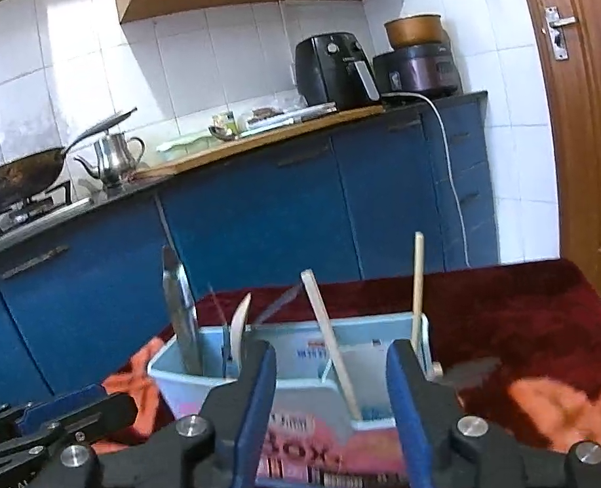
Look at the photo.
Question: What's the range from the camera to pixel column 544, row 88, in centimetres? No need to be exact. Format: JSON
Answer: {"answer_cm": 116}

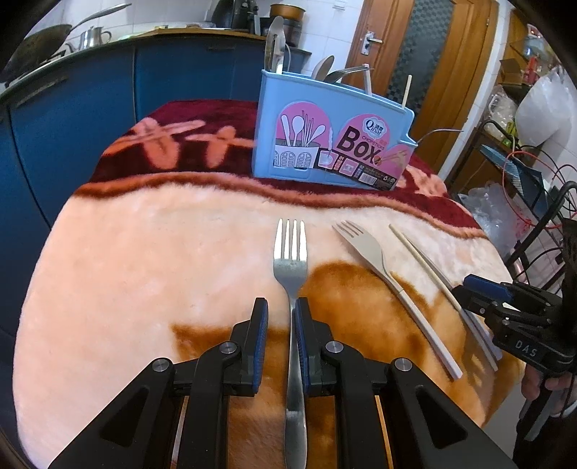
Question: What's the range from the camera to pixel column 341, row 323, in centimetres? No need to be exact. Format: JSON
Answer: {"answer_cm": 13}

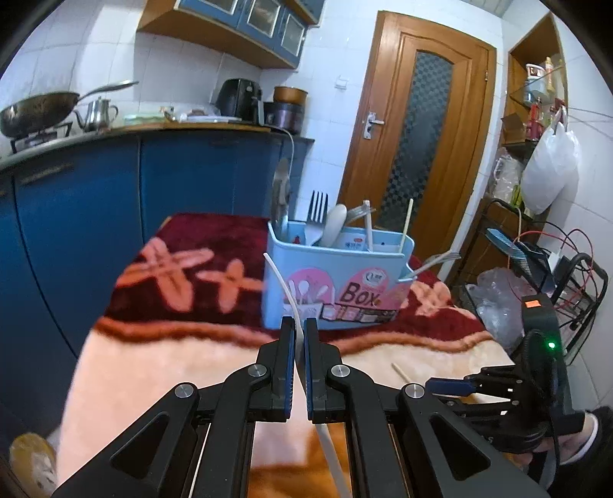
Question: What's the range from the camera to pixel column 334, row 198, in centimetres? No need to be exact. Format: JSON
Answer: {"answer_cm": 162}

